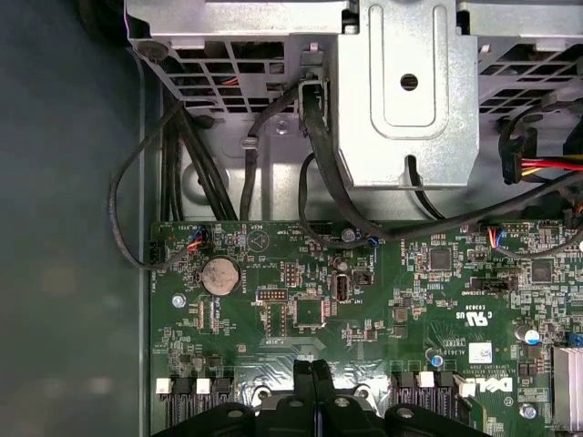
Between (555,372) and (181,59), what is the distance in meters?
0.248

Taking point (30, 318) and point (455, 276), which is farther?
point (455, 276)

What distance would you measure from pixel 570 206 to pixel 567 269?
3.6 cm

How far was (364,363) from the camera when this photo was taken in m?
0.200

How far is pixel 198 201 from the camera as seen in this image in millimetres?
217

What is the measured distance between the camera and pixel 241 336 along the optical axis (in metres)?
0.200

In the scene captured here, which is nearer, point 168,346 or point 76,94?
point 76,94

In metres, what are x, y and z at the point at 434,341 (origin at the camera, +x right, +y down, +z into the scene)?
(0.080, 0.067, 0.201)

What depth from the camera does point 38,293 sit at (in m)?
0.115

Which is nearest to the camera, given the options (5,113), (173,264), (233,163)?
(5,113)

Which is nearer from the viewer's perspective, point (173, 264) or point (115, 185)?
point (115, 185)

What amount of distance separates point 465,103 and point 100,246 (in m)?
0.153

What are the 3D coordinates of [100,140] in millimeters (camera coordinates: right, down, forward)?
(-82, -35, 154)

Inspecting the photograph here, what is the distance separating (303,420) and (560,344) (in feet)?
0.592

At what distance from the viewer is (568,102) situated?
0.183 metres

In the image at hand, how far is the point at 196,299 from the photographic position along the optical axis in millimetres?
200

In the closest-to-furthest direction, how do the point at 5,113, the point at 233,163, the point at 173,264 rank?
the point at 5,113
the point at 173,264
the point at 233,163

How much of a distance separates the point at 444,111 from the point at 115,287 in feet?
0.514

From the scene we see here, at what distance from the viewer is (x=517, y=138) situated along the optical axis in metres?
0.163

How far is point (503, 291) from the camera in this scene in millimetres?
201

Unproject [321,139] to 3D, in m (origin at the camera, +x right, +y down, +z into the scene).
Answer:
(0.011, -0.030, 0.129)

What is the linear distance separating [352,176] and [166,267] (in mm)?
115

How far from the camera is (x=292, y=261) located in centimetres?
20.1
